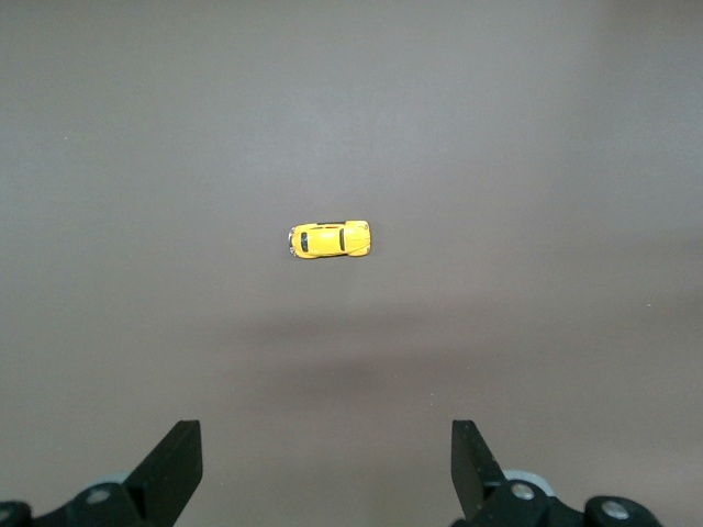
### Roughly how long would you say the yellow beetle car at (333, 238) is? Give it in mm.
109mm

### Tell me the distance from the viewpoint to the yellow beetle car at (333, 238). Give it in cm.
56.2cm

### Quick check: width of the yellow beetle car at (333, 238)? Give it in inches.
1.8in

